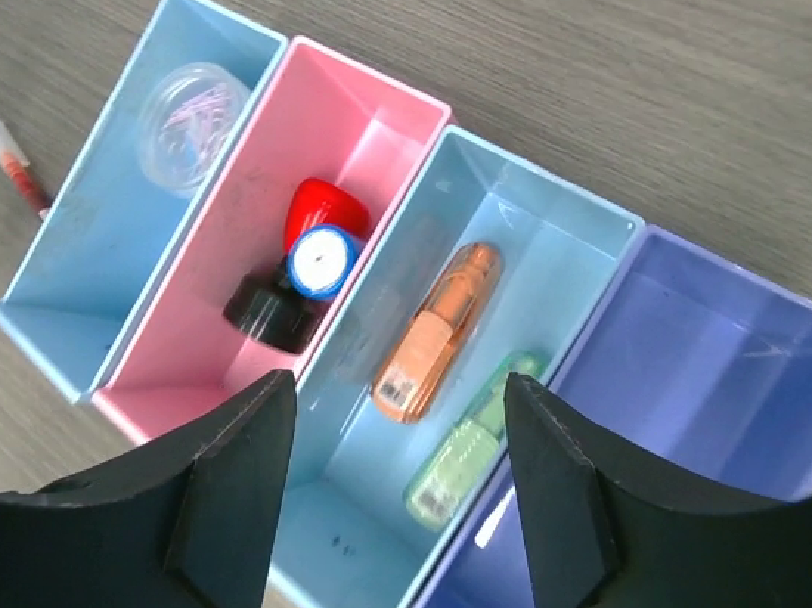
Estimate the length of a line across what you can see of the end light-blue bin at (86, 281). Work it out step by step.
Actual span ≈ 16.5 cm
Opposite edges: (36, 363), (233, 13)
Apparent span = √((233 − 36)² + (363 − 13)²) = 402 px
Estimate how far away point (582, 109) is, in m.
0.254
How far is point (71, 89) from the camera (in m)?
0.356
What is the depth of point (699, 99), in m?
0.240
